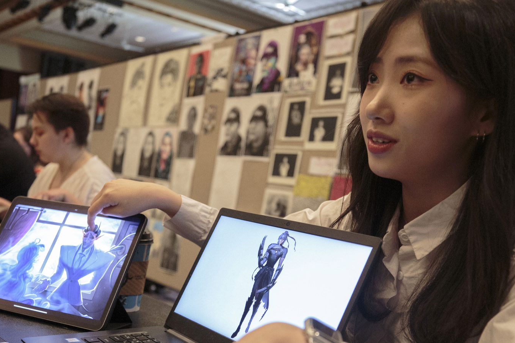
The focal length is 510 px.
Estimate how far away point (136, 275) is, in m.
0.923
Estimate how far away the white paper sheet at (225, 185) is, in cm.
279.3
